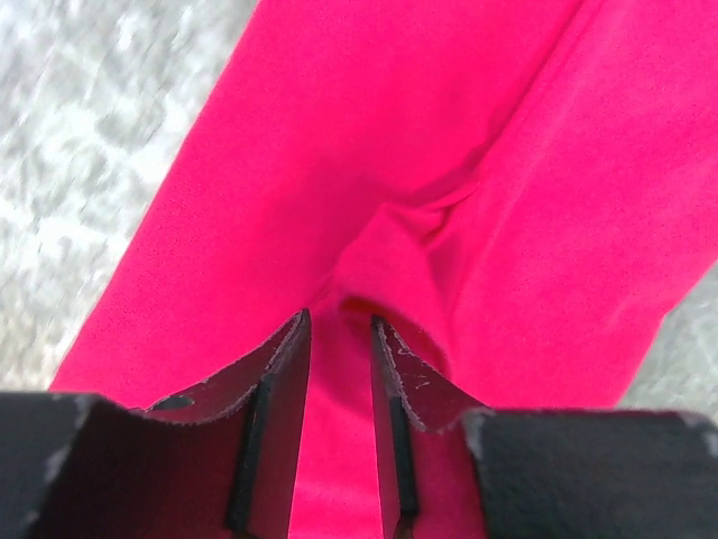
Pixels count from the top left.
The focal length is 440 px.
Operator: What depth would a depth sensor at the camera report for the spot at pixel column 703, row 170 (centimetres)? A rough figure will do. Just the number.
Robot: 17
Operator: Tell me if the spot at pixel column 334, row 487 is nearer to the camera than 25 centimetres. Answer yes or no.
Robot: yes
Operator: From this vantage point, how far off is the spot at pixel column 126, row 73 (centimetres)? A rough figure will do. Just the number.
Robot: 16
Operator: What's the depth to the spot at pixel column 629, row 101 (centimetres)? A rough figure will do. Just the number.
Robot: 16
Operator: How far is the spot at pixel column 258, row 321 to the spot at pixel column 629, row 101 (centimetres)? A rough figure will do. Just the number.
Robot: 17
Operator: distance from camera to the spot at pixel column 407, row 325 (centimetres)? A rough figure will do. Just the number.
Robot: 16
